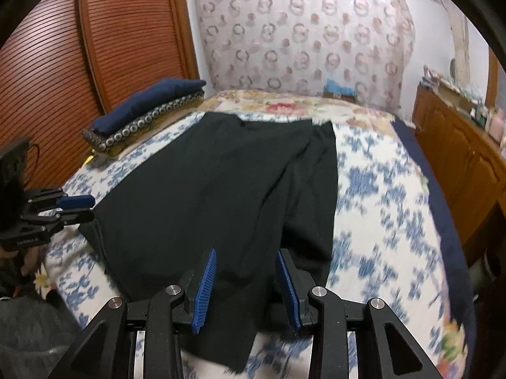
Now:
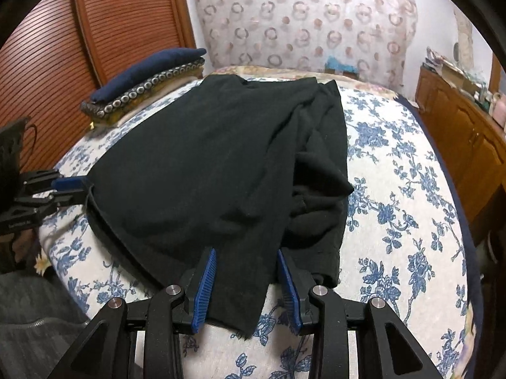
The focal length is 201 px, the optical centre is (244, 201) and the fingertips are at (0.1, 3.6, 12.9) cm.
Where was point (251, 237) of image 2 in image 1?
[242, 294]
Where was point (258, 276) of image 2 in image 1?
[247, 326]
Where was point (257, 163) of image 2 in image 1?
[249, 224]
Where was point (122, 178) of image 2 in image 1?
[126, 223]
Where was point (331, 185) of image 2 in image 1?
[315, 252]
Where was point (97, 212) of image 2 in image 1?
[104, 256]
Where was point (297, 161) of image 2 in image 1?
[284, 228]
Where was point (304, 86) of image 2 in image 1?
[300, 131]
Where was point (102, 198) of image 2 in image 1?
[108, 242]
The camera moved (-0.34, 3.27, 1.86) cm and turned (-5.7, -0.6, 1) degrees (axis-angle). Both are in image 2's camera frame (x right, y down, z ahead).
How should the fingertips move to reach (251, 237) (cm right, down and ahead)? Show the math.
Match in image 1: (242, 294)
Lens distortion: too large to triangulate
Depth ≈ 12.5 cm
Right of the camera = (x - centre x) × depth / focal length = (251 - 244) × 12.5 / 201 = 0.4 cm
Down from the camera = (y - centre y) × depth / focal length = (237 - 201) × 12.5 / 201 = 2.2 cm
From the fingertips = (right, down, depth) - fingertips = (0.4, 2.2, 12.5) - (0.1, 3.6, 12.9) = (0.3, -1.4, -0.4) cm
Between the fingers? maybe
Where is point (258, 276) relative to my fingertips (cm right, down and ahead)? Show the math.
Match in image 1: (247, 326)
Lens distortion: too large to triangulate
Depth ≈ 11.2 cm
Right of the camera ≈ 0.8 cm
Down from the camera ≈ 4.4 cm
From the fingertips = (right, down, depth) - fingertips = (0.8, 4.4, 11.2) - (0.1, 3.6, 12.9) = (0.7, 0.8, -1.7) cm
Between the fingers? yes
